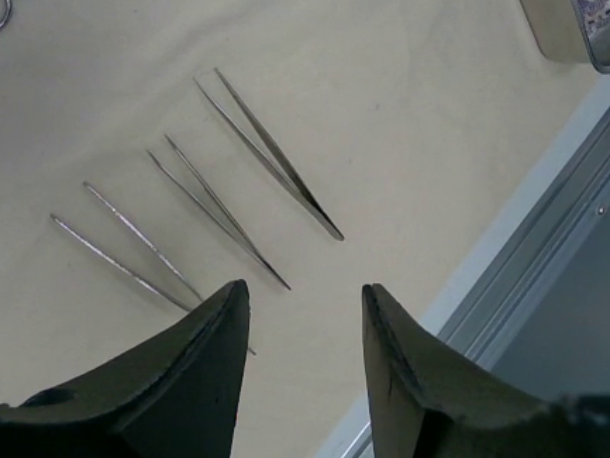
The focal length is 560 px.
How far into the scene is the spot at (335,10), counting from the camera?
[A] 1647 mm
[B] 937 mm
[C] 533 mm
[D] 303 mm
[D] 303 mm

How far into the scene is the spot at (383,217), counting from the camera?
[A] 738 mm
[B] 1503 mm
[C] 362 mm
[C] 362 mm

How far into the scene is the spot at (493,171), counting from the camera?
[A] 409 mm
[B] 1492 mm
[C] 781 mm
[A] 409 mm

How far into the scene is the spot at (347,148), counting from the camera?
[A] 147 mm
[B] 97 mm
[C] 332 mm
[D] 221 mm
[C] 332 mm

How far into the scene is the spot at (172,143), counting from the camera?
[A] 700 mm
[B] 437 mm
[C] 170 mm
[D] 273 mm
[D] 273 mm

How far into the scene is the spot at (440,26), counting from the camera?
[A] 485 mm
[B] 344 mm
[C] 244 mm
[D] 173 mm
[B] 344 mm

